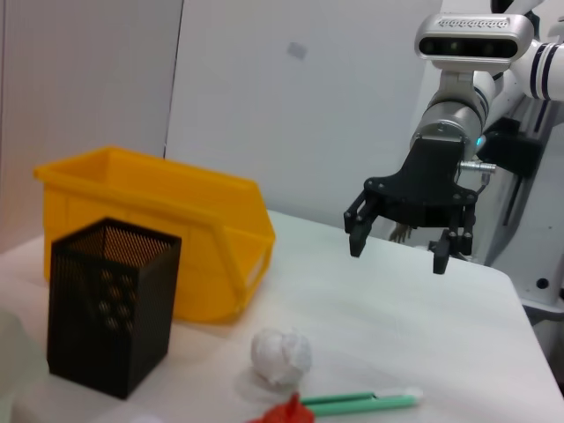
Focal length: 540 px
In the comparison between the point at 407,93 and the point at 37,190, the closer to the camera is the point at 37,190.
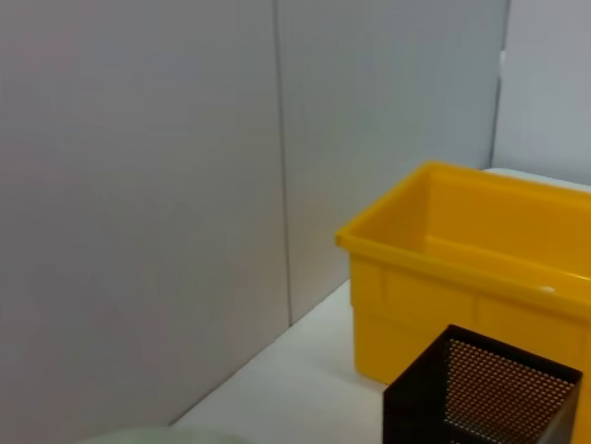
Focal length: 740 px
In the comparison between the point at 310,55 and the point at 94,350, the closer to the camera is the point at 94,350.
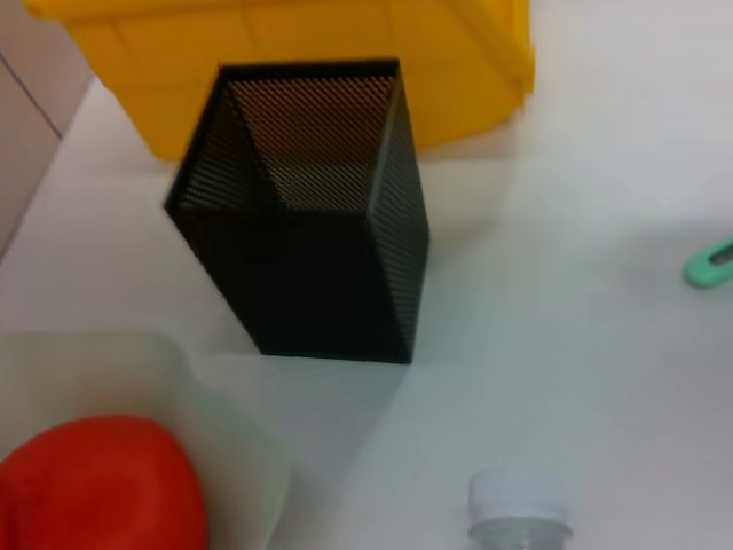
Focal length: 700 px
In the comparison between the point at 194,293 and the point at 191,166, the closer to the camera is the point at 191,166.
